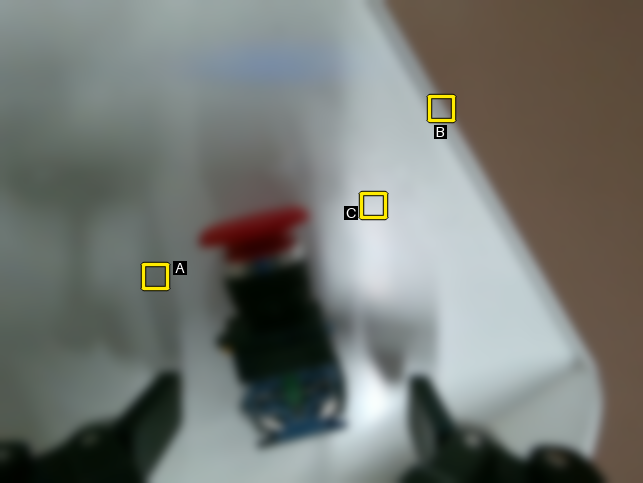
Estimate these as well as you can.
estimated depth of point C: 0.16 m
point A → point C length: 0.09 m
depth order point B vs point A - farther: point B
